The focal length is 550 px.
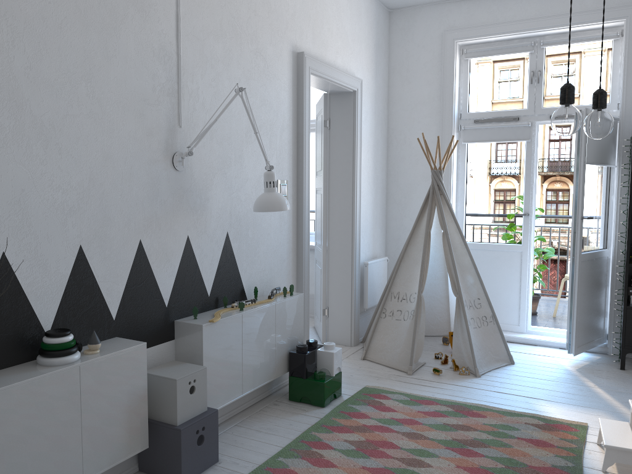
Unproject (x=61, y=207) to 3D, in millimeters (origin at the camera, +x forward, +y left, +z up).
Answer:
(2093, 974, 132)

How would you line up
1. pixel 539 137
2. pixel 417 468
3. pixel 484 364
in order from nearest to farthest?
1. pixel 417 468
2. pixel 484 364
3. pixel 539 137

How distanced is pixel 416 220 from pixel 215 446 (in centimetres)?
238

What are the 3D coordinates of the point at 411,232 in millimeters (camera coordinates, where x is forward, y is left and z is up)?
(4208, -738, 70)

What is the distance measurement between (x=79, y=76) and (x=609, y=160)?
12.4 feet

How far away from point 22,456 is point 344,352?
9.12ft

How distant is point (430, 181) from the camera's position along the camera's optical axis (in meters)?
4.91

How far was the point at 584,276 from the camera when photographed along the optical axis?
407 cm

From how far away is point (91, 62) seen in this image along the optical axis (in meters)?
2.18

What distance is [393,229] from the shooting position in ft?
16.8

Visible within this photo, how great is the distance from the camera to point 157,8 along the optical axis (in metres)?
2.48

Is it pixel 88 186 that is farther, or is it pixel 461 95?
pixel 461 95

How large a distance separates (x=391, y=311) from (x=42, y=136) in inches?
111

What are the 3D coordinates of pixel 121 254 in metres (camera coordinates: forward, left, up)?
(2.36, 0.84, -0.06)

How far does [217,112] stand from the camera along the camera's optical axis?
289cm

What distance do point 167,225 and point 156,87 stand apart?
25.0 inches

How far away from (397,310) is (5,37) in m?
3.07

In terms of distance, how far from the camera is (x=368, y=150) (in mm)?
4688

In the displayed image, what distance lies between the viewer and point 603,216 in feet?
14.0

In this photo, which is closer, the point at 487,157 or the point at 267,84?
the point at 267,84

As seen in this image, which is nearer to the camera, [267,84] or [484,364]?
[267,84]

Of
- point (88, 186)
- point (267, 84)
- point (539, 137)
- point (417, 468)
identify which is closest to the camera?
point (88, 186)

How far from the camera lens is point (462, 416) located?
3.07 metres
